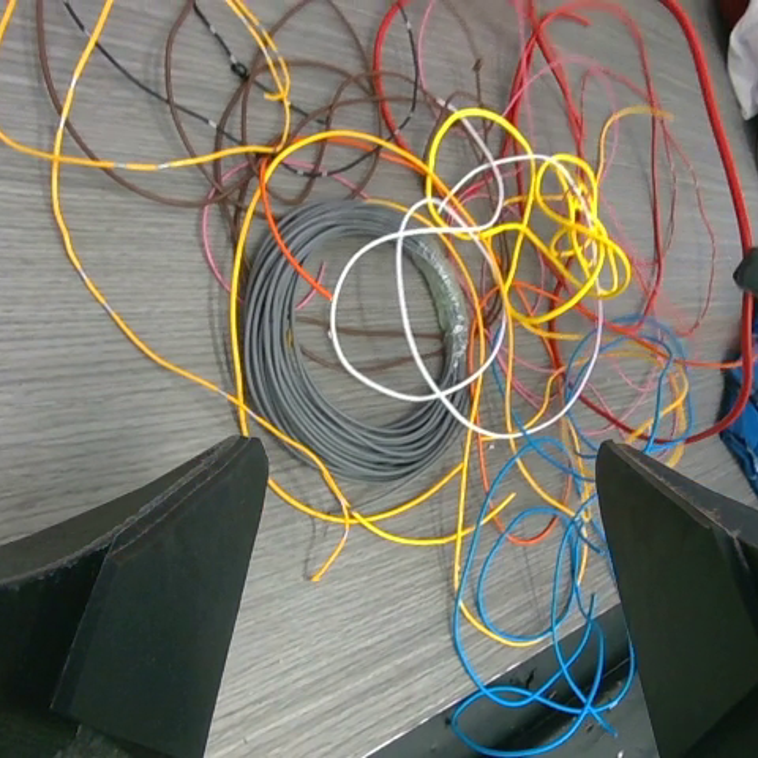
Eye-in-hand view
is the gripper right of the grey coil at (x=363, y=450)
Answer: yes
i need the depth for the grey coil at (x=363, y=450)
Answer: That's 256 mm.
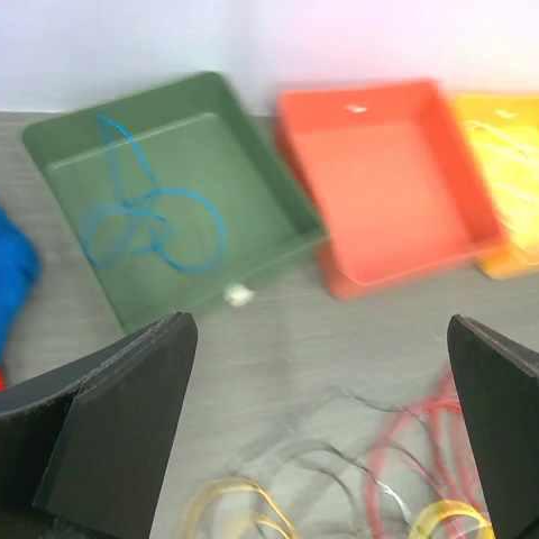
is the gripper right of the orange tray at (x=381, y=156)
Answer: no
i need the depth for the orange tray at (x=381, y=156)
Answer: That's 501 mm.
